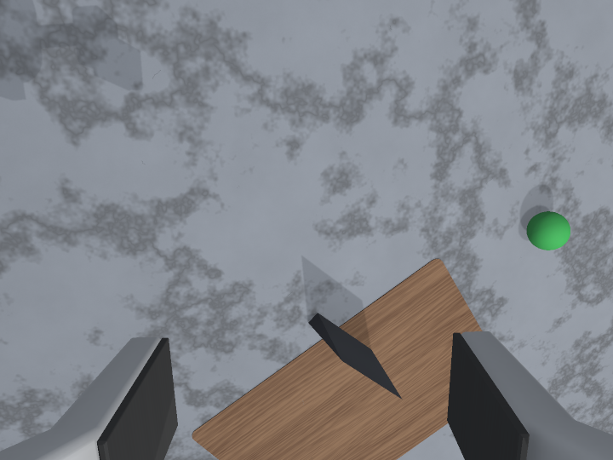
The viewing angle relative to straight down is 27 deg.
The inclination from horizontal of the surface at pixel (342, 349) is 90 deg.
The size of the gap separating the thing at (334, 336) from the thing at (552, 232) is 20 centimeters.
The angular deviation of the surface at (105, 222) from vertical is 90 deg.
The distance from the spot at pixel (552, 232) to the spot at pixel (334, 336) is 24 centimeters.
